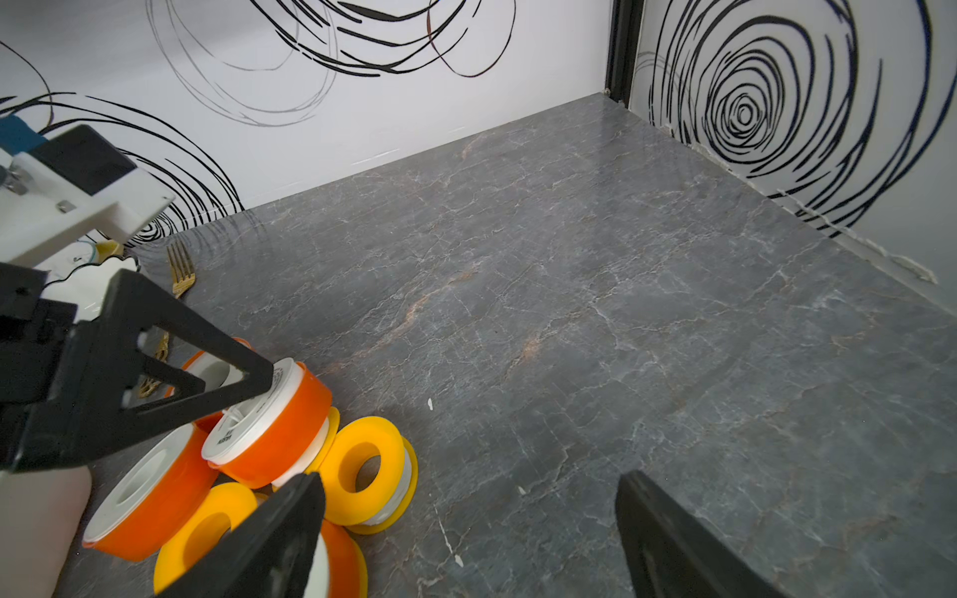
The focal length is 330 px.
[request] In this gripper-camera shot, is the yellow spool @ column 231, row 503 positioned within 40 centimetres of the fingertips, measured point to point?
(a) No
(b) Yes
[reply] (b)
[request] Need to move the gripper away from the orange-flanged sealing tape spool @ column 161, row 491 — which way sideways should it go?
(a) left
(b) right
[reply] (b)
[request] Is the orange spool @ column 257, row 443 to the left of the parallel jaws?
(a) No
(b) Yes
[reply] (b)
